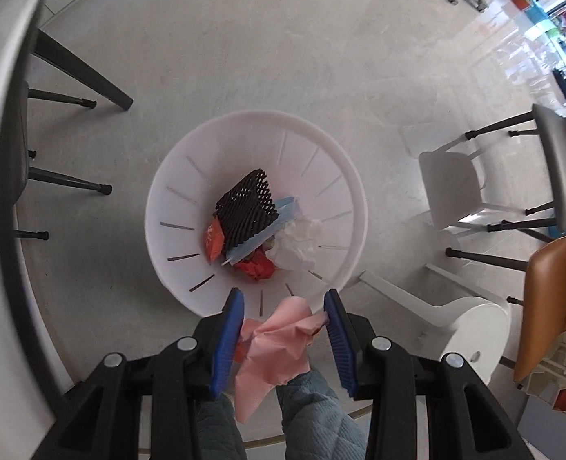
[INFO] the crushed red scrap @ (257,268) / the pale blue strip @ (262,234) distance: 0.063 m
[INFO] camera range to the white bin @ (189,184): 0.319 m
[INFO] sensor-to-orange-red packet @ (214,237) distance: 0.390 m
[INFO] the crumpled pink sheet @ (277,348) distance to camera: 0.098 m
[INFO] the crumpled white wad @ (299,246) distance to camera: 0.366 m
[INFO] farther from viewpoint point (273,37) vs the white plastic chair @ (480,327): Point (273,37)
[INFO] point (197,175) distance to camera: 0.326 m
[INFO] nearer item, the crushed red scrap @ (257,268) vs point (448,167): The crushed red scrap @ (257,268)
